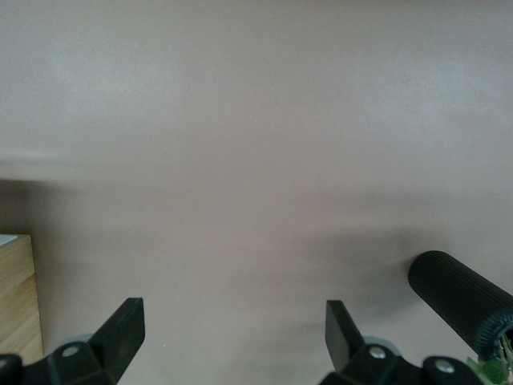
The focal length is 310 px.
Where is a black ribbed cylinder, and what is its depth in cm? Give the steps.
Location: (474, 306)
Endpoints: (443, 319), (485, 278)
Size in pixels = sqrt((485 - 443)^2 + (319 - 278)^2) = 59 px
Actual size ≈ 8.8 cm
Depth = focal length * actual size / size in pixels = 310 * 8.8 / 59 = 46.2 cm
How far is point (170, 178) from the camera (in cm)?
53.9
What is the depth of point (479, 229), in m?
0.579
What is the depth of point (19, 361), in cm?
14.5
